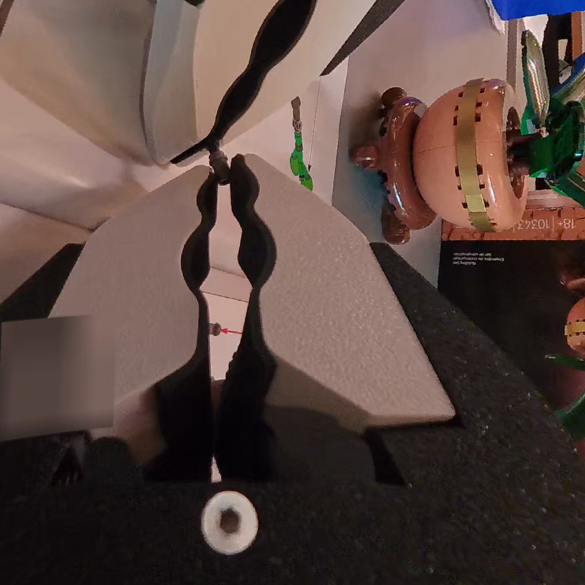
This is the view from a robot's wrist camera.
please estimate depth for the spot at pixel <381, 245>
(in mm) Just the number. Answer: 98
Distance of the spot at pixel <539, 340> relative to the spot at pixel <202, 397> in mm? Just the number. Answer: 311
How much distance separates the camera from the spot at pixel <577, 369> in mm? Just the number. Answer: 326
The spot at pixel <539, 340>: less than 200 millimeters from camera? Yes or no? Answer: No.
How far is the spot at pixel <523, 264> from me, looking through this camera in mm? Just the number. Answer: 351
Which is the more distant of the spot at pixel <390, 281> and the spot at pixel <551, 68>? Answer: spot at pixel <551, 68>
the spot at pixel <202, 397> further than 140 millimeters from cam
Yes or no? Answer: No.
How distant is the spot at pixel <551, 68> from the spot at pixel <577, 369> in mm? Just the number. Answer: 2044
